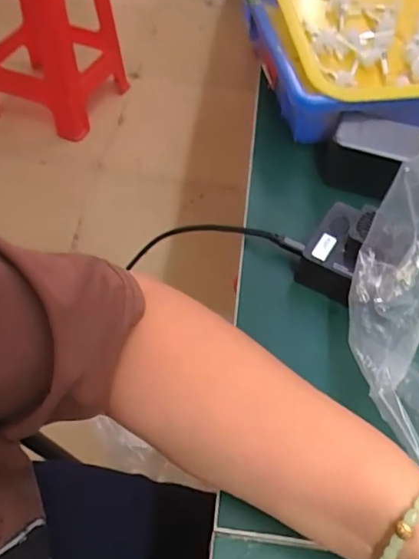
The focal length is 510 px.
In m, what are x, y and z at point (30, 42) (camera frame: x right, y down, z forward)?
(-0.521, -0.689, 1.483)

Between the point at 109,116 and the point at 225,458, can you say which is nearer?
the point at 225,458

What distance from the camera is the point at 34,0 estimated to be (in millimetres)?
1322

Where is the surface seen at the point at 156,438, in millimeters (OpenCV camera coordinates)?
(-31, 94, 304)

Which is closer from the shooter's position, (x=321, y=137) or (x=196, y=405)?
(x=196, y=405)

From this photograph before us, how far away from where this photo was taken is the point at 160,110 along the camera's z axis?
1.731m

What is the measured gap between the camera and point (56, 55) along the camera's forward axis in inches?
56.82

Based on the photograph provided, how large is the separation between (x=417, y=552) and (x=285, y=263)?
0.243m

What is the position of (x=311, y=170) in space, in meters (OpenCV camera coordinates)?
(0.099, -0.106, 0.497)

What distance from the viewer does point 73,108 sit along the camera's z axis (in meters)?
1.536

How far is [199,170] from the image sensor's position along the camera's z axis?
1756mm

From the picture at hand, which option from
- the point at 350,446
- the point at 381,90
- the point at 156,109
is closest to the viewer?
the point at 350,446

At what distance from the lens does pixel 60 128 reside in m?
1.567

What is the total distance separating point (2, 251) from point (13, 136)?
155.8cm

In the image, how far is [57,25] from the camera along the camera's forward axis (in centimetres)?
135.5

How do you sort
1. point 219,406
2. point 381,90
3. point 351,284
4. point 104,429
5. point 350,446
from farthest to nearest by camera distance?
1. point 104,429
2. point 381,90
3. point 351,284
4. point 219,406
5. point 350,446

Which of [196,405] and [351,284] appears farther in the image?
[351,284]

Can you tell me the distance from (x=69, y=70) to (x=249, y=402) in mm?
1474

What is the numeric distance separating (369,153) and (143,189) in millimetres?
1178

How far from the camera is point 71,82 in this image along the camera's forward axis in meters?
1.527

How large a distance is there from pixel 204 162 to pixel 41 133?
1.770 ft

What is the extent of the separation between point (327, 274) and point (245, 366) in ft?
0.445

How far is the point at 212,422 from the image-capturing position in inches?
11.02
